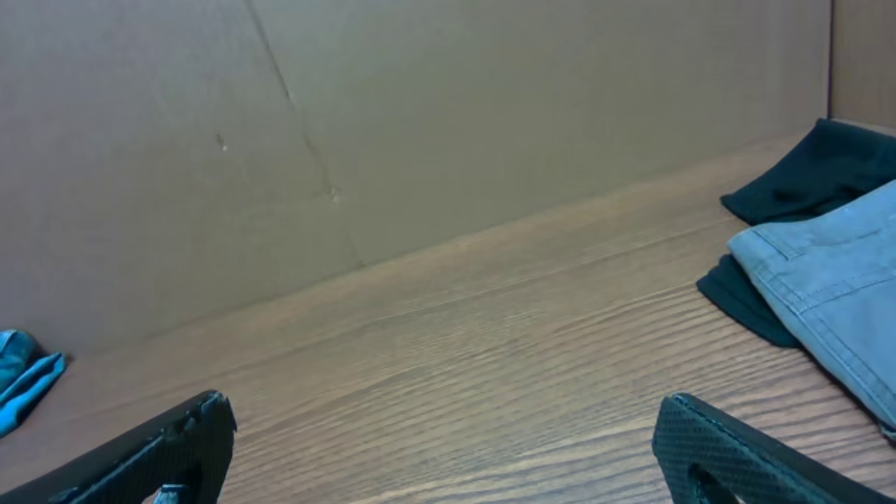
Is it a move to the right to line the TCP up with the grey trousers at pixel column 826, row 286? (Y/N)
Y

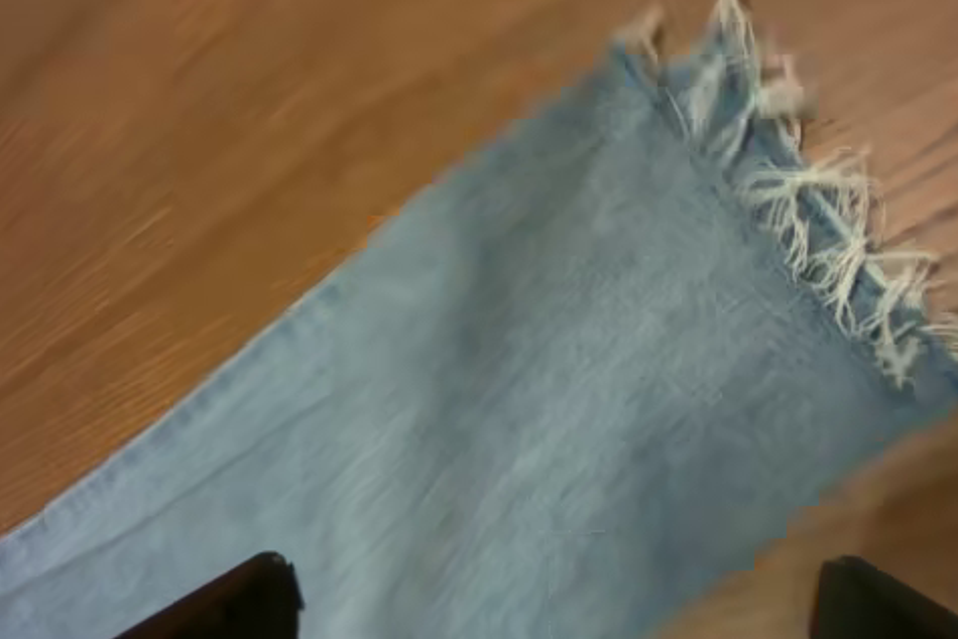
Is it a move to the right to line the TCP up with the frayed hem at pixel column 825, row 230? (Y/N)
Y

